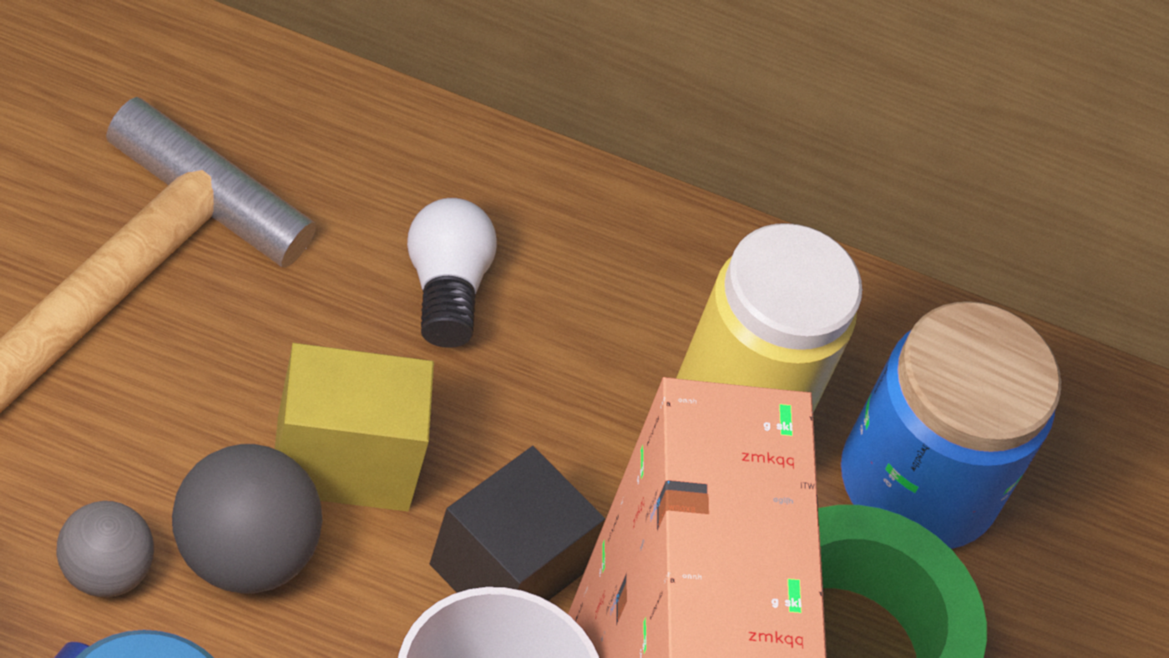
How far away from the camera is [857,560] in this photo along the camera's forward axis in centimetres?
134.5

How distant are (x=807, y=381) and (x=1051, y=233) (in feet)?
4.04

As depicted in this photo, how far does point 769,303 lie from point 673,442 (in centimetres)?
15.3

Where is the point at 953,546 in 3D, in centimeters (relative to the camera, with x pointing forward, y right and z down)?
(138.4, 17.7, 10.4)

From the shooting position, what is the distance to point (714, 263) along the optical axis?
146.0 cm

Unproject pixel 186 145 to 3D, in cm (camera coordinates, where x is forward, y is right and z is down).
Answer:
(140.4, -19.3, -8.9)

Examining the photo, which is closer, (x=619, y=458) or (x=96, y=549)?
(x=96, y=549)

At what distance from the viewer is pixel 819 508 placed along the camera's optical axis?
1.33m

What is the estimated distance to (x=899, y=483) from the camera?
4.426 ft

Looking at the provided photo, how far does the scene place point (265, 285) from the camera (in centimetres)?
140.0

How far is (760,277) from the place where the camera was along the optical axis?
1.27 meters

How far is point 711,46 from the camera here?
252.2 cm

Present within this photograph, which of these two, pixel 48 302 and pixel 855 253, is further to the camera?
pixel 855 253

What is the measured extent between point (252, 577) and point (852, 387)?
0.34m

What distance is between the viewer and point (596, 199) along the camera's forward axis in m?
1.47

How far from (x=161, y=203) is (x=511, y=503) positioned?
23.6cm

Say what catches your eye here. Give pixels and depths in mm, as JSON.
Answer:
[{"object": "ball", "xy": [246, 518], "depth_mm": 1256}, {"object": "block", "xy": [518, 531], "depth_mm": 1290}]
